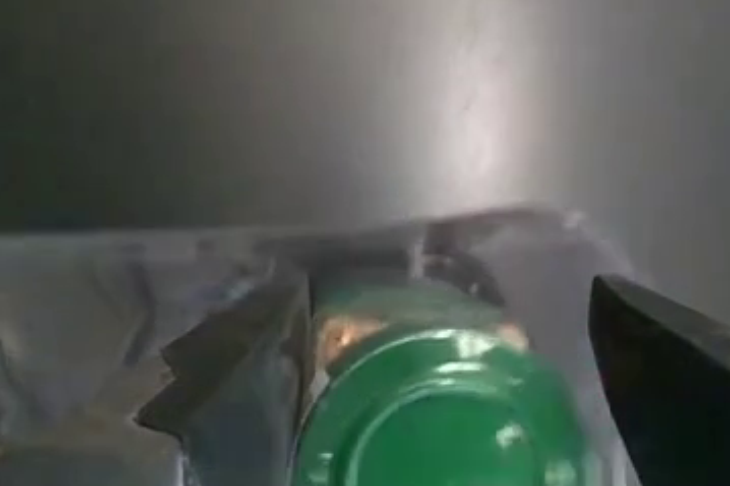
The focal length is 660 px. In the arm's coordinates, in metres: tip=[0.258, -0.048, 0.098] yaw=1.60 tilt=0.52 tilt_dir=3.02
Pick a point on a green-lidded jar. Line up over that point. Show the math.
Green-lidded jar: at (434, 446)
Going straight down, the gripper lands at: (456, 301)
Error right in the picture: about -0.007 m
Error up in the picture: about -0.020 m
Picture right, in the arm's axes = (cos(yaw), sin(yaw)) = (cos(1.60), sin(1.60)) = (-0.029, 1.000)
Picture up, in the arm's axes = (-sin(yaw), cos(yaw)) = (-1.000, -0.029)
Move = error right * picture right + error up * picture up = -0.007 * (-0.029, 1.000) + (-0.020) * (-1.000, -0.029) = (0.020, -0.006) m
New position = tip + move = (0.258, -0.048) + (0.020, -0.006) = (0.278, -0.054) m
Distance to move = sqrt(0.020^2 + (-0.006)^2) = 0.021 m
Already lined up (within 0.02 m)? 0.021 >= 0.02, so no
